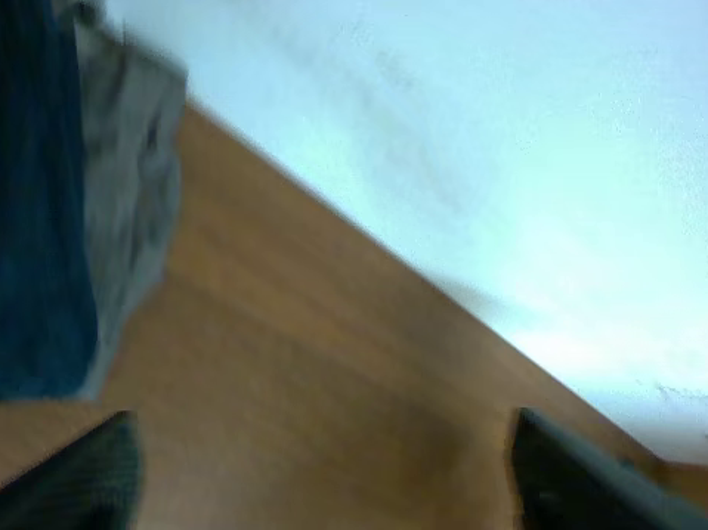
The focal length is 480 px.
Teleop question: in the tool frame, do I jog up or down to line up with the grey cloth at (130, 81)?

up

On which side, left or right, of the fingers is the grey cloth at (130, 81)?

left

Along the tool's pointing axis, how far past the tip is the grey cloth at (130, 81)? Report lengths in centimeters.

roughly 29.6cm

